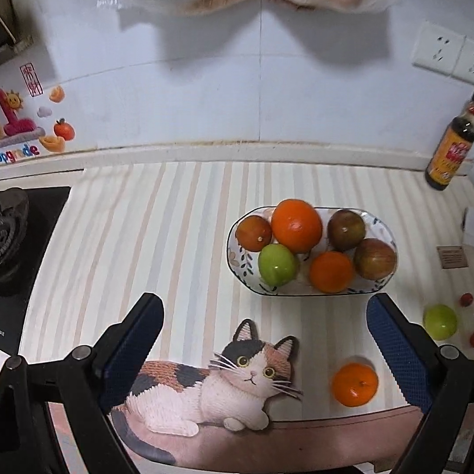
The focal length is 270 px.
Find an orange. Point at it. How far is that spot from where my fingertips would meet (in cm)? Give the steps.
Where the fingertips would meet: pixel (263, 289), depth ≈ 13.1 cm
Orange: pixel (297, 226), depth ≈ 38.4 cm
Forward = object depth - fingertip depth = 38.4 - 13.1 = 25.3 cm
Right of the fingertips ≈ 4.7 cm
Down from the fingertips ≈ -2.4 cm
Total distance = √(forward² + right² + down²) = √(25.3² + 4.7² + (-2.4)²) = 25.8 cm
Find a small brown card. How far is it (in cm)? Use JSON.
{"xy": [453, 258], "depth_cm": 43.0}
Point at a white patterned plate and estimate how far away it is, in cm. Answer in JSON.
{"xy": [240, 260], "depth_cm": 41.1}
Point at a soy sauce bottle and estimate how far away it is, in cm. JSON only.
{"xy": [458, 139], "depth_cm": 42.1}
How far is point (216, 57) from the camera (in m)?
0.379
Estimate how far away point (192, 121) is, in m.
0.485
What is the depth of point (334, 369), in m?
0.330
